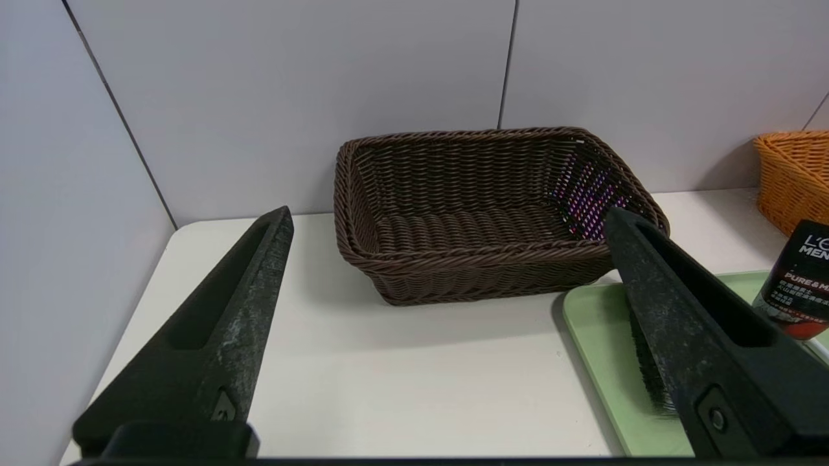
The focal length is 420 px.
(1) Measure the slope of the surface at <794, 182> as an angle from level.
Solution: 64°.
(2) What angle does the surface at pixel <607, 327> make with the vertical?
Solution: 89°.
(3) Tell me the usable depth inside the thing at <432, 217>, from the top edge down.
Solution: 9.5 cm.
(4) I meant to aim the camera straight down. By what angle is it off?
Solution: 49°.
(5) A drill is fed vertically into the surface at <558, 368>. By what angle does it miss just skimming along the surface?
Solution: 90°.
